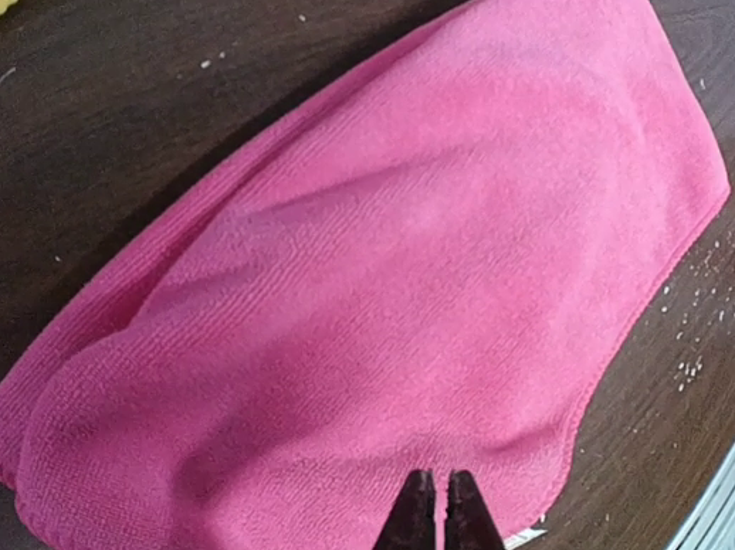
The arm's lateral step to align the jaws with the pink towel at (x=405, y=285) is 10 millimeters left.
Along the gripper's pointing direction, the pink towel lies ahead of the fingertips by 52 millimeters.
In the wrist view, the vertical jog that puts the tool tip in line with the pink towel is 22 millimeters up.
